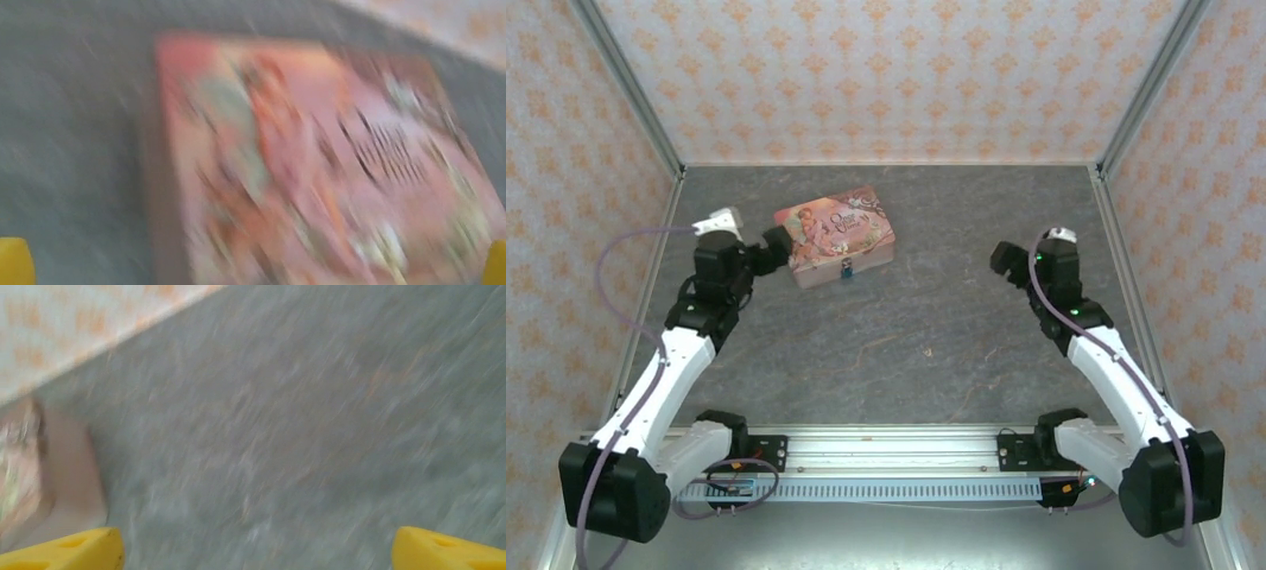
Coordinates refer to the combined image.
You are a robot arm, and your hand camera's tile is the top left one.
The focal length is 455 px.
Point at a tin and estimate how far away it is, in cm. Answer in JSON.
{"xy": [315, 172], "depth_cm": 28.4}
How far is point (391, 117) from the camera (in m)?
0.339
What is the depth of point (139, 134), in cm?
34.5
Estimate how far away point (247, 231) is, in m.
0.243
